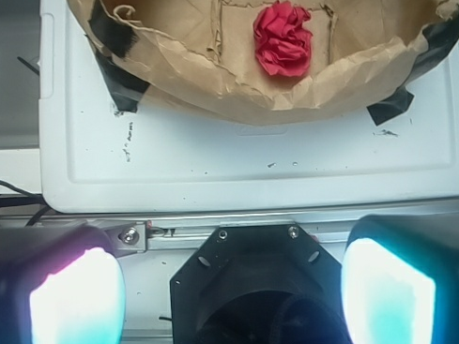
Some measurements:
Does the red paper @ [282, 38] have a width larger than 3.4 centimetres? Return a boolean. True
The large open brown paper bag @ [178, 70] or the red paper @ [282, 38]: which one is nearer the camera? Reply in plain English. The large open brown paper bag @ [178, 70] and the red paper @ [282, 38] differ in depth, and the closer of them is the large open brown paper bag.
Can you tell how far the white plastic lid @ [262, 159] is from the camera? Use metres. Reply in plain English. The white plastic lid @ [262, 159] sits 0.284 metres from the camera.
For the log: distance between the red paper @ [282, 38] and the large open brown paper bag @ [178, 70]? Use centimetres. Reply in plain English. Taking depth into account, the red paper @ [282, 38] and the large open brown paper bag @ [178, 70] are 11.4 centimetres apart.
